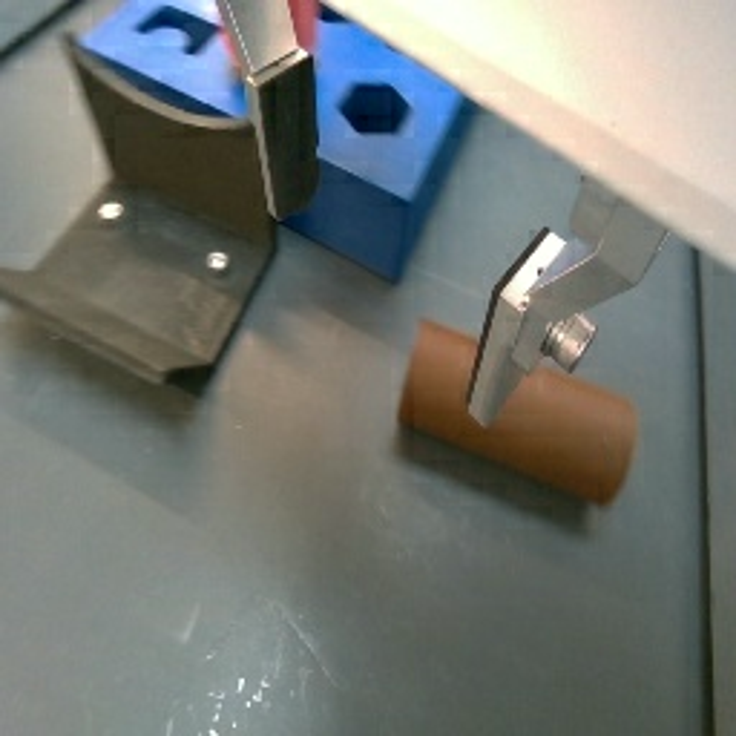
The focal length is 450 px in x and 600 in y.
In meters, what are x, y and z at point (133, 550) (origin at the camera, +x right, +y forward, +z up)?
(-0.101, 0.199, -0.061)

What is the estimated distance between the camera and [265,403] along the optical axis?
0.767ft

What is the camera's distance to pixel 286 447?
22.4 cm

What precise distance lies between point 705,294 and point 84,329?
34.5 cm

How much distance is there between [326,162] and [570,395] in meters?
0.151

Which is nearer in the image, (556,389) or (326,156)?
(556,389)

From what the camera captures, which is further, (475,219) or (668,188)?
(475,219)

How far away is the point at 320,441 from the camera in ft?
0.742

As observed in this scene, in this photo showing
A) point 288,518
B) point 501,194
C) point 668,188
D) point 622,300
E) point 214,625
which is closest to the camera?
point 668,188

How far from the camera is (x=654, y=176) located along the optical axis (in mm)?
61

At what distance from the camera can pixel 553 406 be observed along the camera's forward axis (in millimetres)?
196

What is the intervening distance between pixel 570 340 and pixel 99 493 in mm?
206

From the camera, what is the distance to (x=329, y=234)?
0.897 ft

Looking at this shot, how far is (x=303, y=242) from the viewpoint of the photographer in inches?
11.16

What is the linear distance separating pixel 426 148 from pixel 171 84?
15.4cm

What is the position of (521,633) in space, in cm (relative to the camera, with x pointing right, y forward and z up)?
(7.0, 19.2, -8.6)

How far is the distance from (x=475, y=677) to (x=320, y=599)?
2.72 inches

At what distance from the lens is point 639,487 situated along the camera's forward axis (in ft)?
0.735

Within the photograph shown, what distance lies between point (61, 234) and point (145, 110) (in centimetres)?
8.0

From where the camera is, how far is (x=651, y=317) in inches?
10.72

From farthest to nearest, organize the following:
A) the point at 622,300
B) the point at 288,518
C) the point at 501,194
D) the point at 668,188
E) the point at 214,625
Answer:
the point at 501,194 > the point at 622,300 > the point at 288,518 > the point at 214,625 > the point at 668,188

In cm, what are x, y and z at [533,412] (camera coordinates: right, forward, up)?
(7.6, 19.5, -1.5)
